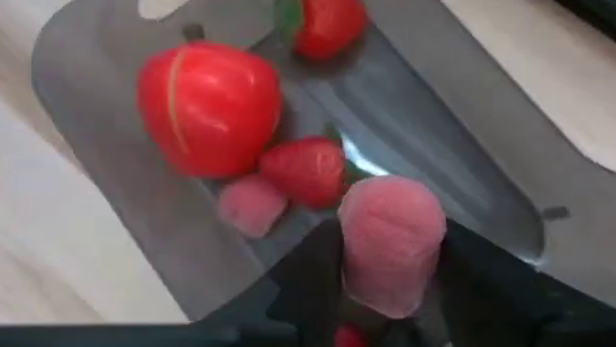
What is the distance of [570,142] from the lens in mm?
204

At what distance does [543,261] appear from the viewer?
0.20m

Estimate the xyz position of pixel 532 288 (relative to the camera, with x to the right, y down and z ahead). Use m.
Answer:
(0.036, 0.018, 0.065)

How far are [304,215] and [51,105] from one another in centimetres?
14.9

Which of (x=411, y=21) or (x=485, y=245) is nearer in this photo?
(x=485, y=245)

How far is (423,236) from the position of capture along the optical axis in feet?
0.30

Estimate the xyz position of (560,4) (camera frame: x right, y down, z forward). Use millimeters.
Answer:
(138, -92, 217)

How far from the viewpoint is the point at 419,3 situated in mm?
223

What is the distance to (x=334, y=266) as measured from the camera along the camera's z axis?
8.8 cm

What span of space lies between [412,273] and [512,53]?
17.4cm

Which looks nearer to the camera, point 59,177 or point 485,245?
point 485,245

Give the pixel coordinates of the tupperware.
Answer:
(607, 237)

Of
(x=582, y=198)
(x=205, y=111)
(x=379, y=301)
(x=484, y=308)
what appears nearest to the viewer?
(x=484, y=308)

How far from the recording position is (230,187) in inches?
7.77

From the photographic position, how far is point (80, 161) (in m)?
0.23

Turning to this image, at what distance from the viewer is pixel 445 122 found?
21.4 cm

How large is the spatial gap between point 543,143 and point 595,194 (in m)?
0.03
